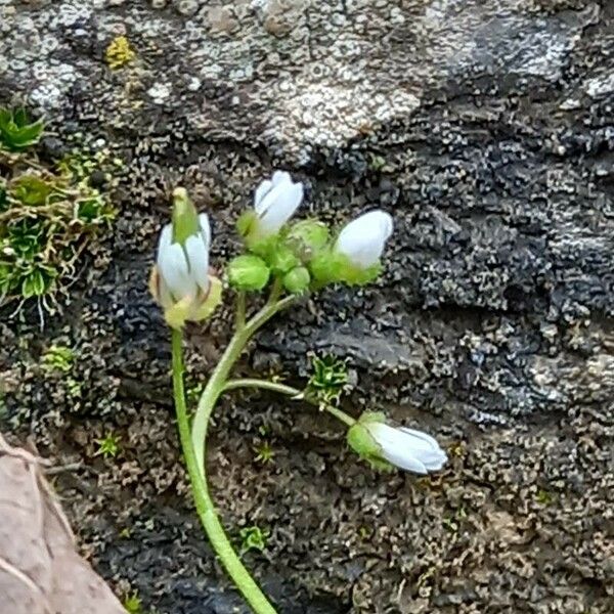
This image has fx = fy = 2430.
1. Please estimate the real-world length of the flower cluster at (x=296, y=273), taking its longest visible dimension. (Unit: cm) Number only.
1.1
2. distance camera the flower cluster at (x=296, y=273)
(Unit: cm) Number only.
7.4
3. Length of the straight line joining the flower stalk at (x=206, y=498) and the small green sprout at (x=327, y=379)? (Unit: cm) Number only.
0.5
